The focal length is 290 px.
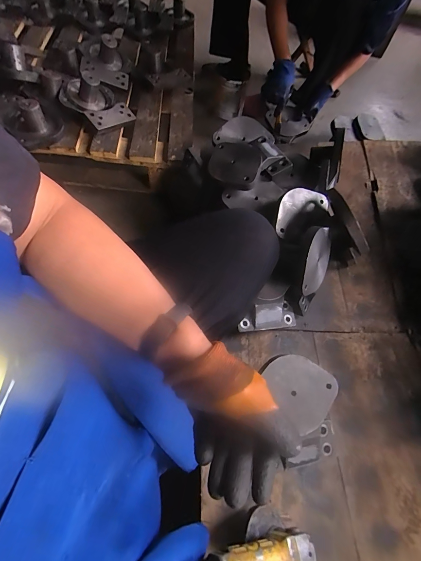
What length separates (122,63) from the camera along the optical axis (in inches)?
38.70

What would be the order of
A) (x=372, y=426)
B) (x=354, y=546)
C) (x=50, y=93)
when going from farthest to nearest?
(x=50, y=93) → (x=372, y=426) → (x=354, y=546)

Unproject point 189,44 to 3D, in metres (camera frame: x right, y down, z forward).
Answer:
(-0.085, -0.972, 1.174)

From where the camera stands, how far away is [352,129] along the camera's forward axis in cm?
113.8

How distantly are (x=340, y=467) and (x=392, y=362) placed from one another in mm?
258

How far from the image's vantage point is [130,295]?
27.0 centimetres

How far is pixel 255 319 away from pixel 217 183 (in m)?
0.359

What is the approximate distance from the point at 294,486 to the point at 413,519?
21.1 centimetres

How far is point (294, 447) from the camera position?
257 mm

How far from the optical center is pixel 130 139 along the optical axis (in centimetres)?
86.0

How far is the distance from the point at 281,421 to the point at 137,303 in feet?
0.552

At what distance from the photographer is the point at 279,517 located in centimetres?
48.6

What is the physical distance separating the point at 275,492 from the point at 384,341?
404 millimetres

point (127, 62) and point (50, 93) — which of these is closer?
point (50, 93)

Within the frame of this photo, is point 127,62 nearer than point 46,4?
Yes

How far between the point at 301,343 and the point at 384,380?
188 mm

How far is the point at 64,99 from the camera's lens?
31.77 inches

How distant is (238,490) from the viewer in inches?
9.62

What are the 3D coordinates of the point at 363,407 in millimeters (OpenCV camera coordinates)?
(319, 264, 593)

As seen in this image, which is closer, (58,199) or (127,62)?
(58,199)

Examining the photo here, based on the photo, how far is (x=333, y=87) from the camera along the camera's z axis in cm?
102.3

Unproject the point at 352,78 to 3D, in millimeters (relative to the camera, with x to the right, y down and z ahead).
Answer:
(777, -1104, 1558)

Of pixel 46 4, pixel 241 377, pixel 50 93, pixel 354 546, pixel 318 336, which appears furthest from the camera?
pixel 46 4
